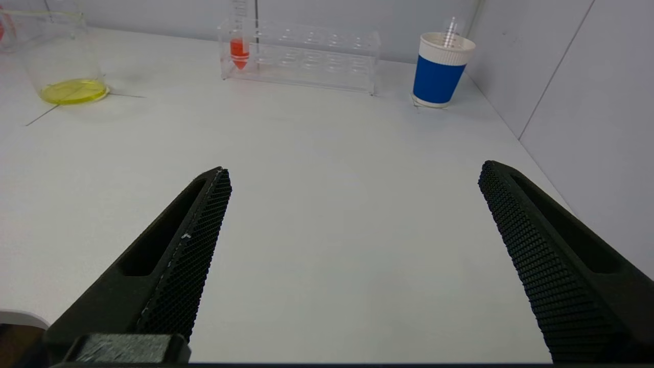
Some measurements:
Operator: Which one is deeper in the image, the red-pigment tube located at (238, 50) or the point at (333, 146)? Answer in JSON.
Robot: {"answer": "red-pigment tube located at (238, 50)"}
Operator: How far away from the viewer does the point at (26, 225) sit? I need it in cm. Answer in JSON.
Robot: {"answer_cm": 25.9}
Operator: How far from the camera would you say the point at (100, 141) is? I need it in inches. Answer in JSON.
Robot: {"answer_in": 13.9}
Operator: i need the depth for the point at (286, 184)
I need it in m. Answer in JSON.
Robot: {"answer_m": 0.329}
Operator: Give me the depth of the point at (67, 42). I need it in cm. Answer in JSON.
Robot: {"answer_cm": 36.9}
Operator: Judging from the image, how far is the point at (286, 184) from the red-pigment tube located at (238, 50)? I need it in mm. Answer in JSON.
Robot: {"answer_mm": 275}
